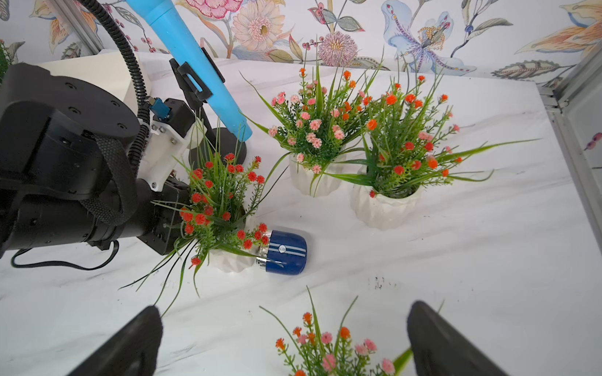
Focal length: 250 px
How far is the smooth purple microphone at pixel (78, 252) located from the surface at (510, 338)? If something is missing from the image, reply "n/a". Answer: n/a
